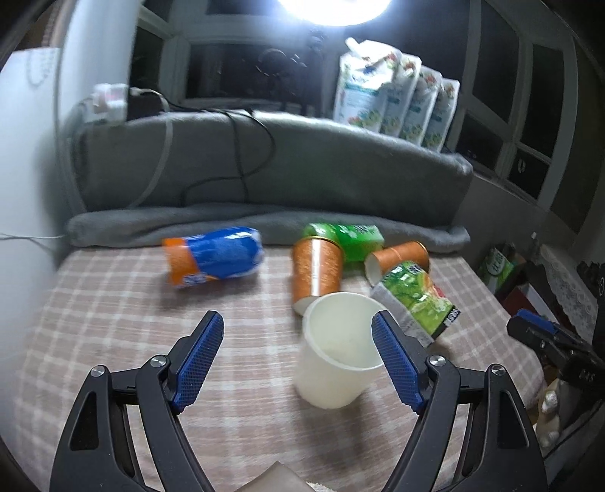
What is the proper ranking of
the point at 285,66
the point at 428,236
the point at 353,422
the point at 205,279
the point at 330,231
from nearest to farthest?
1. the point at 353,422
2. the point at 205,279
3. the point at 330,231
4. the point at 428,236
5. the point at 285,66

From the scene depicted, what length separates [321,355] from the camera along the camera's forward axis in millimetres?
139

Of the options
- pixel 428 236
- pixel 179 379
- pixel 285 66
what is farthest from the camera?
pixel 285 66

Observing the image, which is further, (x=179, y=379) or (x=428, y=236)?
(x=428, y=236)

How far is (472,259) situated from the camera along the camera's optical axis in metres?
0.610

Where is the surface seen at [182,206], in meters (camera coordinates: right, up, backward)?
(-0.197, 0.078, -0.358)

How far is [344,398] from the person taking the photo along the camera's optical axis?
16.8 cm

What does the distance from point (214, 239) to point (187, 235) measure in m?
0.093

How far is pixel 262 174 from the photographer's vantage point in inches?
13.83

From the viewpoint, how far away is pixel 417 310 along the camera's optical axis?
22.0cm

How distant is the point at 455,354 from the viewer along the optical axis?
0.800ft

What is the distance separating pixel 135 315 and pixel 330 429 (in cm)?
24.9

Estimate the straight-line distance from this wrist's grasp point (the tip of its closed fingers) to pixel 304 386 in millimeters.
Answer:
98

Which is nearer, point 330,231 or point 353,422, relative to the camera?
point 353,422

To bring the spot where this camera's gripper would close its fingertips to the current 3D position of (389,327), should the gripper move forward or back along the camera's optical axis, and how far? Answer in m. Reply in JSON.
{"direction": "back", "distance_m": 0.033}

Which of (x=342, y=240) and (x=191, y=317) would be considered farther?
(x=342, y=240)

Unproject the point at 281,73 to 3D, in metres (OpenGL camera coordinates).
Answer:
(-0.079, 0.828, -0.846)

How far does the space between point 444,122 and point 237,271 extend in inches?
23.30

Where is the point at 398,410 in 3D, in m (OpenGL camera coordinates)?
(0.105, -0.165, -0.185)

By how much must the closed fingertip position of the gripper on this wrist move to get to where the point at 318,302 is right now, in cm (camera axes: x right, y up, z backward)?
(1.6, -0.4, -4.5)

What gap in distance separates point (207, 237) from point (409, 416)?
30.8 centimetres

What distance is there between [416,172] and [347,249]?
0.742 feet

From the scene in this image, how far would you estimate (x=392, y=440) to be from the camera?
0.515ft

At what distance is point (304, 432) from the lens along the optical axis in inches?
6.48

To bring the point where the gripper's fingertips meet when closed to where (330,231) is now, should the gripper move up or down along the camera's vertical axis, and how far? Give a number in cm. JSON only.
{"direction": "up", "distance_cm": 6.3}

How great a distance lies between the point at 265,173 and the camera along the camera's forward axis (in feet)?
1.152

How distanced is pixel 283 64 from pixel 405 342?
1.166 m
